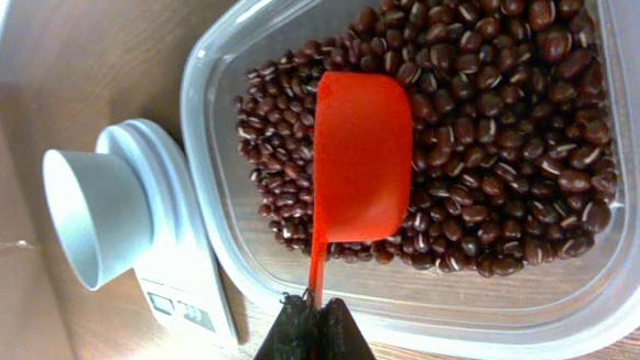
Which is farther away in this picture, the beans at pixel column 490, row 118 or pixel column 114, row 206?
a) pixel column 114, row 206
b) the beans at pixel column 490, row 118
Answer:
a
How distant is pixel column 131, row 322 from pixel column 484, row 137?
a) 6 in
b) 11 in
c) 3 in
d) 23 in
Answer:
d
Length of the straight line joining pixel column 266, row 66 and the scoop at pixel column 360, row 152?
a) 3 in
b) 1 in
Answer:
a
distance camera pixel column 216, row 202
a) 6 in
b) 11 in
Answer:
a
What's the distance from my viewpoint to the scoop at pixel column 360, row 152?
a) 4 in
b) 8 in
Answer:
a
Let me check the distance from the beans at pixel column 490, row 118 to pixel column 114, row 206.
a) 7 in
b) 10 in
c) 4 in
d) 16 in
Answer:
b
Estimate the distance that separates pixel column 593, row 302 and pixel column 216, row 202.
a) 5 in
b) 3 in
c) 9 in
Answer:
a
